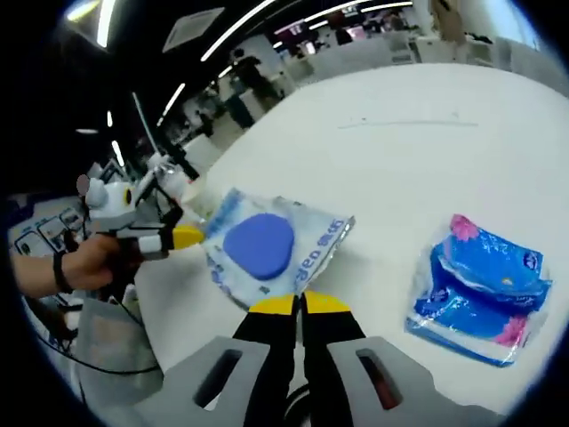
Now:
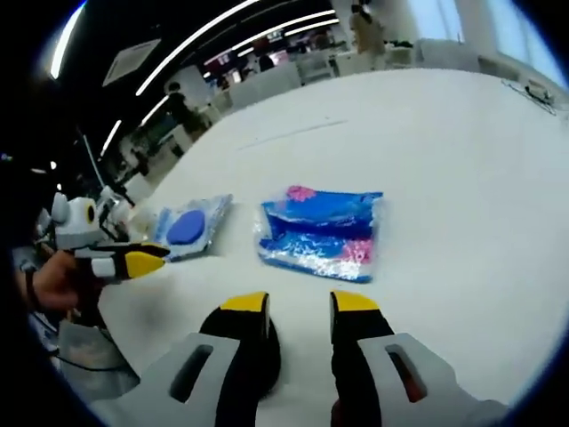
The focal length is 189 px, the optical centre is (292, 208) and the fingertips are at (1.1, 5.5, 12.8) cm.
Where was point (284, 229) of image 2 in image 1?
[446, 287]
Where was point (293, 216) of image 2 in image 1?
[472, 278]
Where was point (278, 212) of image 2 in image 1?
[453, 265]
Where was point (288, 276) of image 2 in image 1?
[433, 350]
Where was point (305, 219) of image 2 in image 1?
[486, 287]
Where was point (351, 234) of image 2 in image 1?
[515, 310]
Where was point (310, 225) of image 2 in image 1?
[490, 297]
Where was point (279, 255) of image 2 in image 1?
[431, 324]
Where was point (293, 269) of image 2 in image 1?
[443, 344]
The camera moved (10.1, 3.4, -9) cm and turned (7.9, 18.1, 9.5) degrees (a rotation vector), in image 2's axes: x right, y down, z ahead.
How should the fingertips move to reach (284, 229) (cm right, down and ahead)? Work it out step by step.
Match in image 1: (446, 287)
Lens distortion: too large to triangulate
Estimated depth ≈ 20.8 cm
Right of the camera = (x - centre x) * depth / focal length = (284 - 292) * 20.8 / 189 = -0.9 cm
Down from the camera = (y - centre y) * depth / focal length = (229 - 208) * 20.8 / 189 = 2.3 cm
From the fingertips = (right, down, depth) - fingertips = (-0.9, 2.3, 20.8) - (1.1, 5.5, 12.8) = (-2.0, -3.2, 8.0) cm
Would the fingertips close on that exact spot? no
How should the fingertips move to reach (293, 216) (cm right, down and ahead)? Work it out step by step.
Match in image 1: (472, 278)
Lens distortion: too large to triangulate
Estimated depth ≈ 19.8 cm
Right of the camera = (x - centre x) * depth / focal length = (293 - 292) * 19.8 / 189 = 0.1 cm
Down from the camera = (y - centre y) * depth / focal length = (216 - 208) * 19.8 / 189 = 0.8 cm
From the fingertips = (right, down, depth) - fingertips = (0.1, 0.8, 19.8) - (1.1, 5.5, 12.8) = (-1.0, -4.7, 7.0) cm
Would the fingertips close on that exact spot? no
